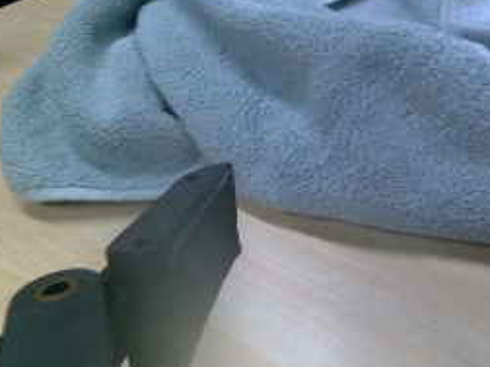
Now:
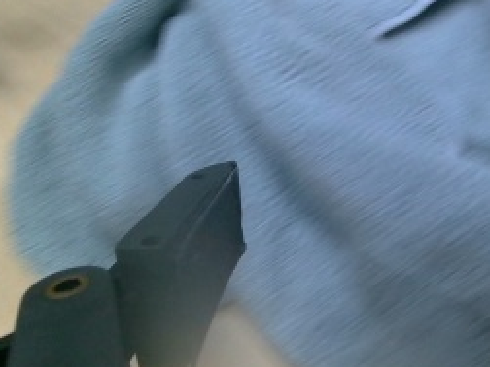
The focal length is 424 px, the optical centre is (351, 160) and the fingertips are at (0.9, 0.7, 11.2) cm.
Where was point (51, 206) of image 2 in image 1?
[41, 145]
